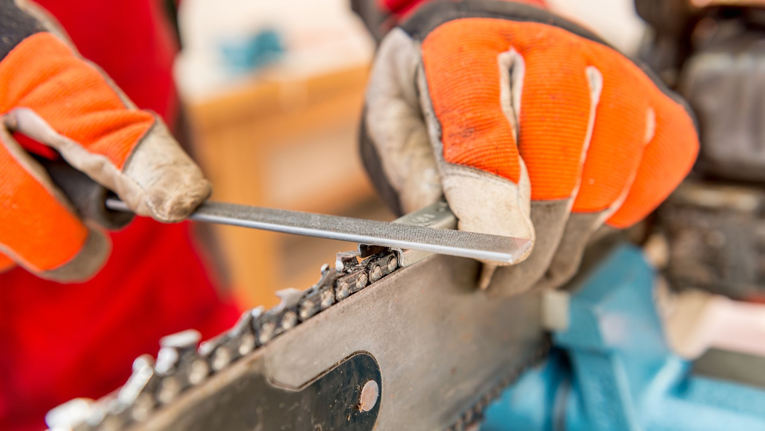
From the viewpoint of this photo, the metal flat file near <360, 229> is 25.1 cm away.
